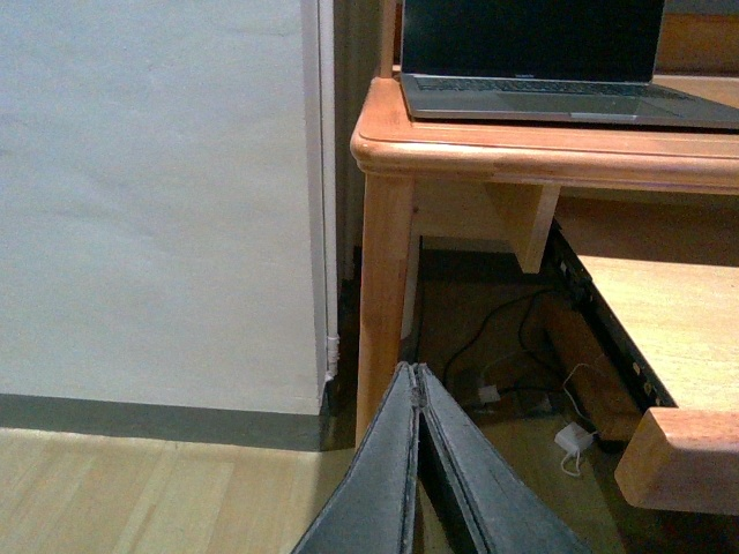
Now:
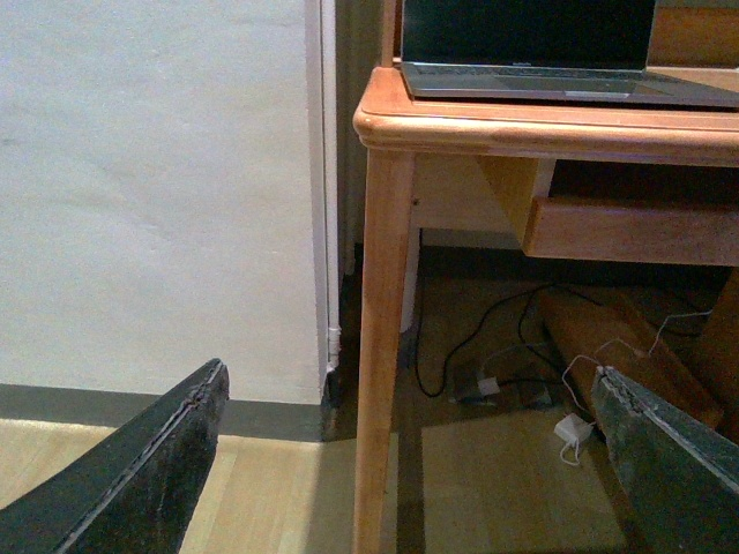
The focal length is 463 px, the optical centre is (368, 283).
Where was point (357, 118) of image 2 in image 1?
[354, 142]
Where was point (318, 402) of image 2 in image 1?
[316, 412]
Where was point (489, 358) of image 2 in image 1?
[489, 364]
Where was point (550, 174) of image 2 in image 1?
[554, 200]
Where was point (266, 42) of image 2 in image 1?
[262, 52]
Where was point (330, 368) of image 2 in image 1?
[329, 377]
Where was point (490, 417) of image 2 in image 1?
[490, 425]
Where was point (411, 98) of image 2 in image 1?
[411, 119]
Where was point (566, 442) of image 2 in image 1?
[567, 452]
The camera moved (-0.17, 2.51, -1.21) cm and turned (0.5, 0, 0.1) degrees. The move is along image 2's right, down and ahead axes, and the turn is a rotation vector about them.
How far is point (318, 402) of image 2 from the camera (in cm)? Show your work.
In image 1: (316, 412)
Lens distortion: small
Without the rotation = (316, 412) rotated by (-0.5, 0, -0.1) degrees = (316, 416)
Disparity in y = 416 - 402 = 14 px
Pixels from centre = 416 - 283 = 133 px
Depth = (focal length * move down - pixels from centre * move ahead) / disparity = (463 * 2.51 - 133 * (-1.21)) / 14 = (1162.13 - (-160.93)) / 14 = 1323.06 / 14 = 94.5 cm
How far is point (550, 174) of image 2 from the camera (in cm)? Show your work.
In image 1: (554, 200)
Lens distortion: small
Without the rotation = (554, 200) rotated by (-0.5, 0, -0.1) degrees = (554, 204)
Disparity in y = 204 - 174 = 30 px
Pixels from centre = 204 - 283 = -79 px
Depth = (focal length * move down - pixels from centre * move ahead) / disparity = (463 * 2.51 - (-79) * (-1.21)) / 30 = (1162.13 - 95.59) / 30 = 1066.54 / 30 = 35.6 cm
